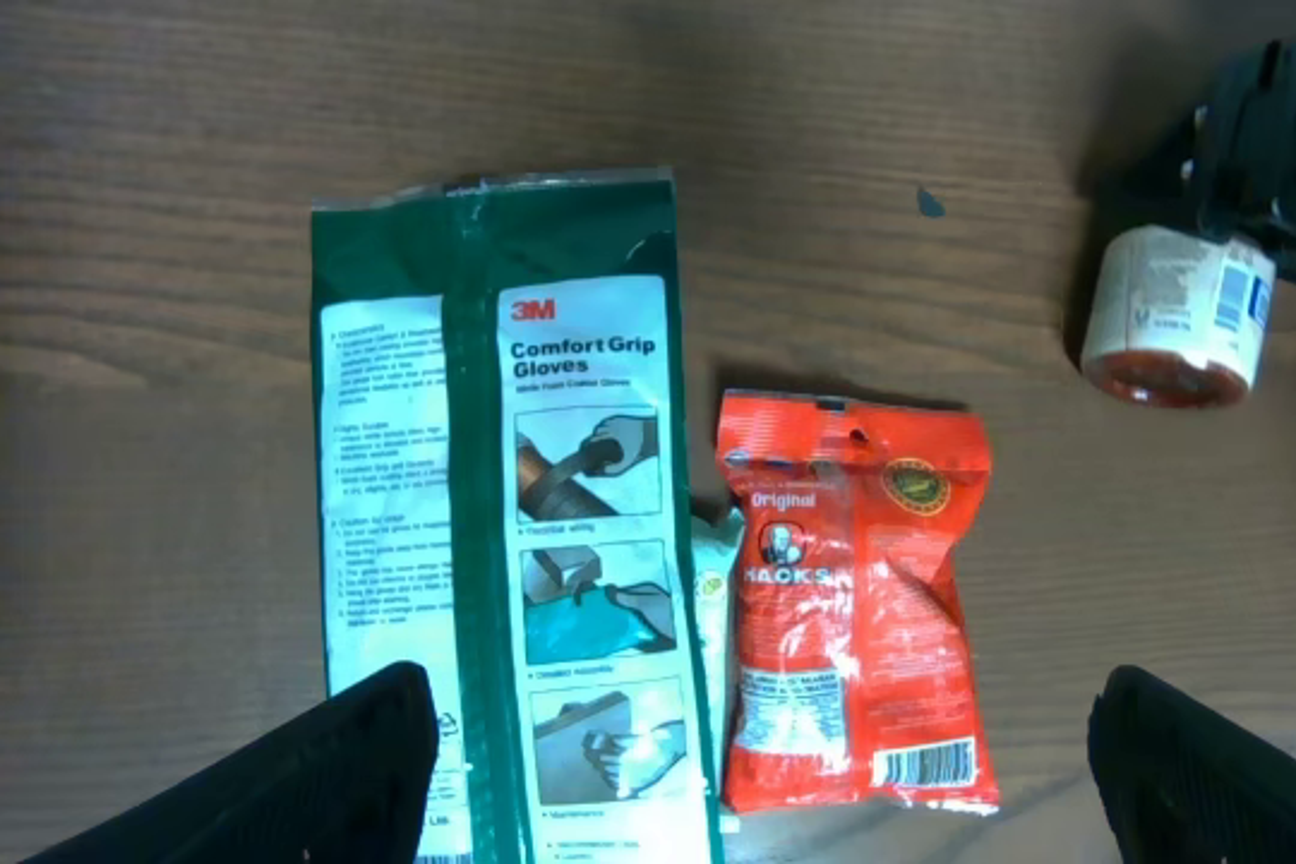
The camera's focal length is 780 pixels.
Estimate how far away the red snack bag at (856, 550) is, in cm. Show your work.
True size ≈ 15.3 cm
Endpoints: (853, 401), (861, 797)
Size in pixels = √((861 − 853)² + (797 − 401)²) = 396 px
Distance = focal length × true size ÷ size in pixels = 780 × 15.3 ÷ 396 = 30.1 cm
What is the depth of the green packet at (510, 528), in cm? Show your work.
True size ≈ 13.1 cm
Endpoints: (323, 544), (687, 513)
Size in pixels = √((687 − 323)² + (544 − 513)²) = 365 px
Distance = focal length × true size ÷ size in pixels = 780 × 13.1 ÷ 365 = 28.0 cm
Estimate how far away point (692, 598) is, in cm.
27.4
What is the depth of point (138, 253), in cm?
28.4
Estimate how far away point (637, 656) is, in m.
0.265
